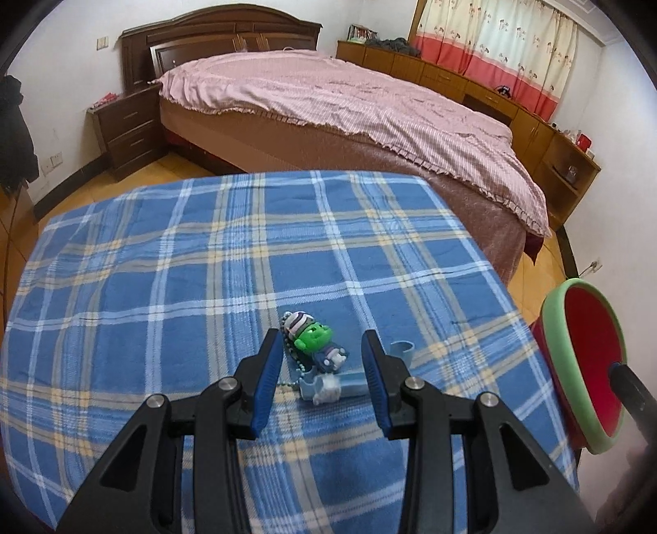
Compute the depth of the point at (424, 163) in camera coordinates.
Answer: 60.8cm.
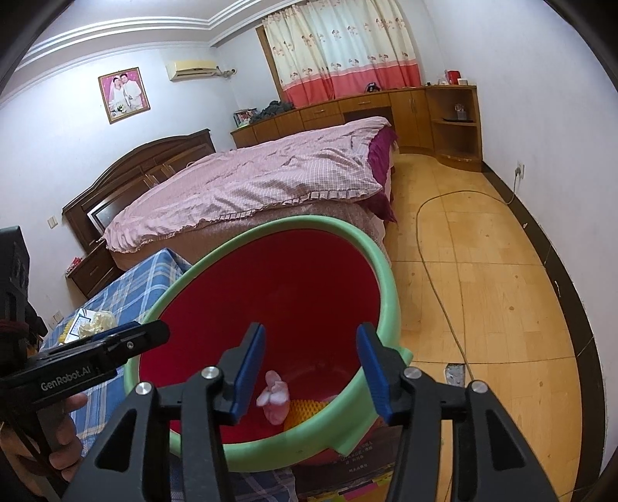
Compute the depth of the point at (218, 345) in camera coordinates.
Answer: 28.3cm.
